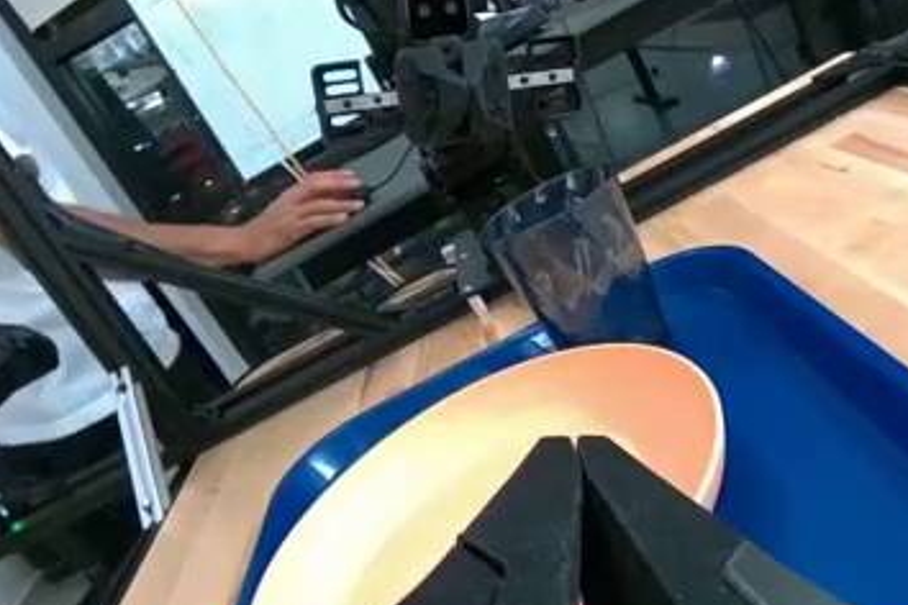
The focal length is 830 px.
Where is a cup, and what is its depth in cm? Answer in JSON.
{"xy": [565, 244], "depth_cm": 47.8}
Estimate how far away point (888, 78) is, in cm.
73.0
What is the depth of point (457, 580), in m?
0.07
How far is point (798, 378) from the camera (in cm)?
42.5
